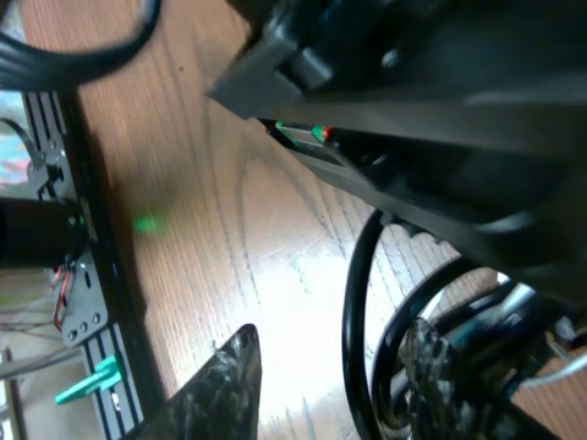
Tell me by how much pixel (104,215) is farther from the camera than pixel (221,397).
320 millimetres

Pixel (118,330) — depth?
340 millimetres

Say the depth of pixel (376,322).
240 millimetres

how much further is pixel (318,201) than pixel (494,276) from the cam
64 millimetres

does the camera sit more than 490 millimetres from pixel (188,97)
Answer yes or no.
no

Estimate, in the real 3D scene, the distance from pixel (188,97) to pixel (221,397).
317 millimetres

Straight-line distance, pixel (376,322) to pixel (104,215)?
277 millimetres

how far is it pixel (118,330) to pixel (494,276)
294 millimetres

